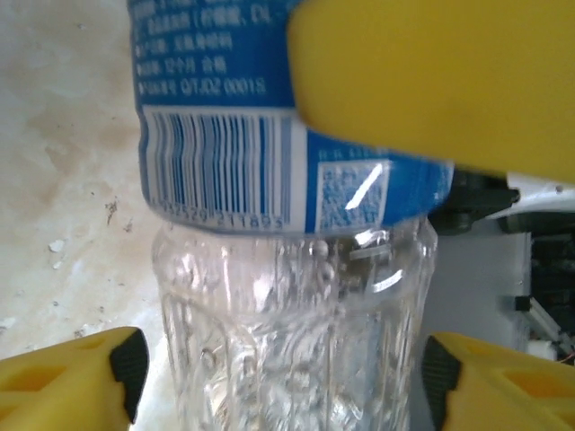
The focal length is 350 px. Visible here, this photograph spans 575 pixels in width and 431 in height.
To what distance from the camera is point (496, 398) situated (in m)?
0.06

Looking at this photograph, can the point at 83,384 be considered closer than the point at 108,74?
Yes

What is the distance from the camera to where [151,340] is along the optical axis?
23.8cm

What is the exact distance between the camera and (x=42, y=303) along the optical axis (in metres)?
0.20

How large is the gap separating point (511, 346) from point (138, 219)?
69.0 centimetres

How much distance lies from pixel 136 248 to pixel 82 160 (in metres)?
0.07

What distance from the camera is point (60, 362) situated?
71 mm

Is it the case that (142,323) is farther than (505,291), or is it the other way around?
(505,291)

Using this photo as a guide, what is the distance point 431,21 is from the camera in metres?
0.04

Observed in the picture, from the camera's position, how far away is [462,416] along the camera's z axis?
7.6cm

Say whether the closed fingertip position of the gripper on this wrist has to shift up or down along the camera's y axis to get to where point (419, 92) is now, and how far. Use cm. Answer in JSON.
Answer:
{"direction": "up", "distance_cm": 4.7}

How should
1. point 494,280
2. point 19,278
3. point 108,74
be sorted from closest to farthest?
point 19,278
point 108,74
point 494,280

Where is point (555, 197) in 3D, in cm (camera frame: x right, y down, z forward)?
(21.9, -1.6, 27.8)

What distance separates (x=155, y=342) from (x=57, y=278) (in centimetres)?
7.5

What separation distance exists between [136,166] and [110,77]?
0.07m

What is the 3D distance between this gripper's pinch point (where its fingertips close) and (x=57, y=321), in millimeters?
176

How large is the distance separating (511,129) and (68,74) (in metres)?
0.27

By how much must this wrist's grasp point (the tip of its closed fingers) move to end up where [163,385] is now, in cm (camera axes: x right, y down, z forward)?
(-8.1, 7.9, 14.5)

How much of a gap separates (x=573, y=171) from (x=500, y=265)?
0.73 m

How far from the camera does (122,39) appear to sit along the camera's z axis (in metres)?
0.26

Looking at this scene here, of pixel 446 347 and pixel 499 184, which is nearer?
pixel 446 347

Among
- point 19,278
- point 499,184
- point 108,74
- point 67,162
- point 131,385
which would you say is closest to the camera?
point 131,385

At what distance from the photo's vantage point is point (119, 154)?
24.4 centimetres

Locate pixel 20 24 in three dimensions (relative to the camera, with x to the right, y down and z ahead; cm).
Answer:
(-16.2, -12.0, 21.7)

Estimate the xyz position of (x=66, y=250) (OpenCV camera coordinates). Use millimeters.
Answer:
(-131, 20, 215)

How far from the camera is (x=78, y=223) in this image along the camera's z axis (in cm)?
22.1

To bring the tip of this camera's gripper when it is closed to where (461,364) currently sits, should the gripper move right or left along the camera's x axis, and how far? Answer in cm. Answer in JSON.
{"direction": "right", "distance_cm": 3.8}
